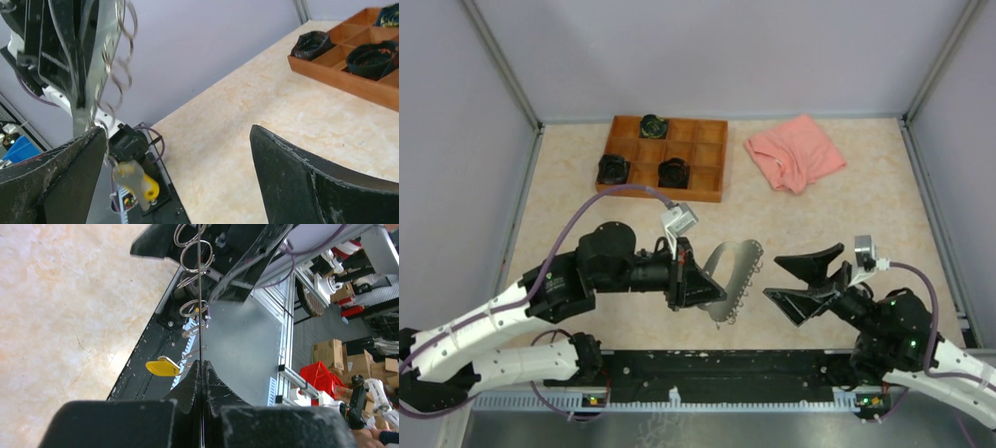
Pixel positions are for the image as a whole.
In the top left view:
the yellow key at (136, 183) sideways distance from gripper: 4 in left
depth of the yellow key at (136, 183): 20 in
